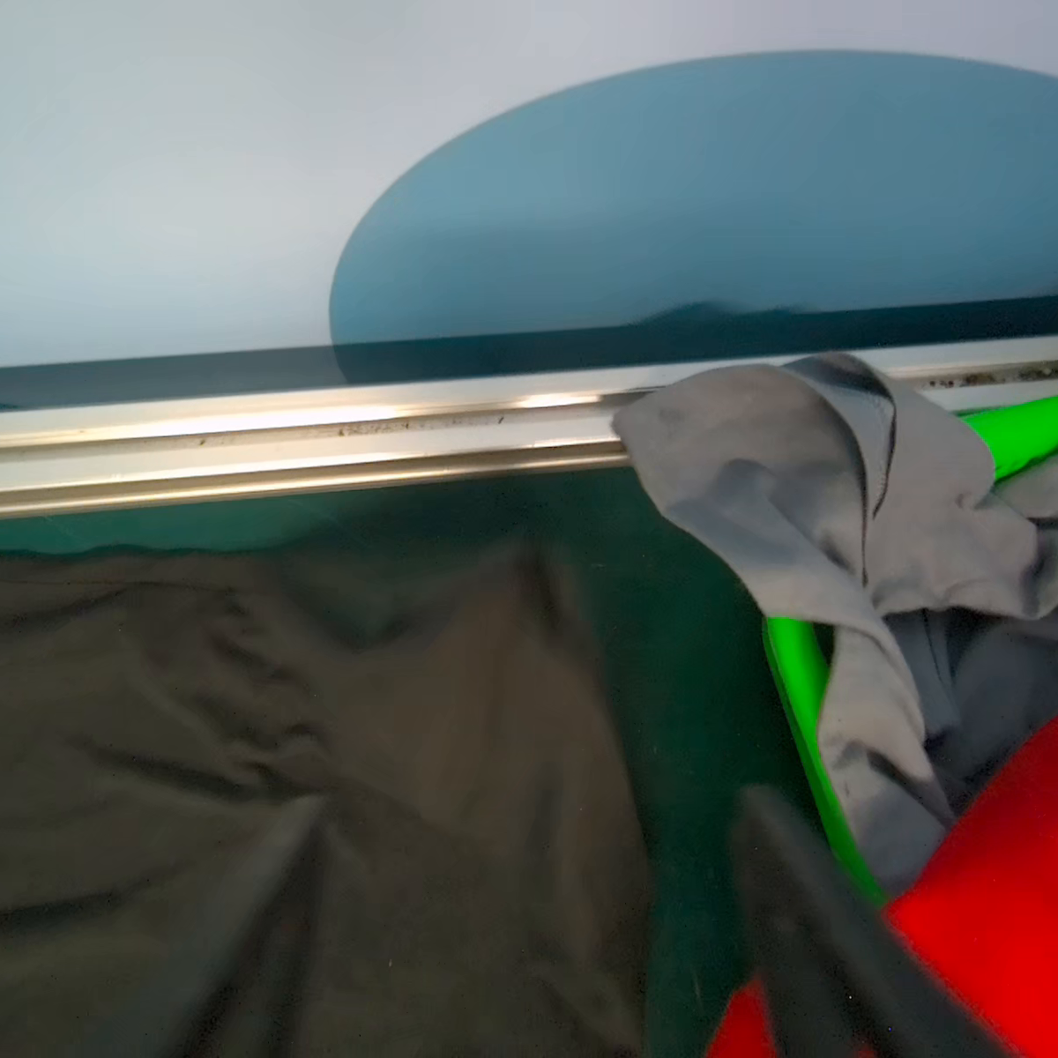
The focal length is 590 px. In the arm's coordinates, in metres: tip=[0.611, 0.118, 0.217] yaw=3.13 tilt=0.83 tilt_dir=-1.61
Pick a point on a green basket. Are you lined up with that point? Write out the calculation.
Green basket: pixel (1032, 431)
Going straight down, the gripper lands at: (489, 776)
Offset right in the picture ≈ 0.216 m
Offset up in the picture ≈ 0.120 m
Picture right, in the arm's axes = (cos(yaw), sin(yaw)) = (cos(3.13), sin(3.13)) = (-1.000, 0.012)
Picture up, in the arm's axes = (-sin(yaw), cos(yaw)) = (-0.012, -1.000)
Move = offset right × picture right + offset up × picture up = 0.216 × (-1.000, 0.012) + 0.120 × (-0.012, -1.000) = (-0.217, -0.117) m
New position = tip + move = (0.611, 0.118) + (-0.217, -0.117) = (0.394, 0.001) m
Length of the move = √((-0.217)² + (-0.117)²) = 0.247 m
Lined up (within 0.02 m)? 0.247 ≥ 0.02, so no
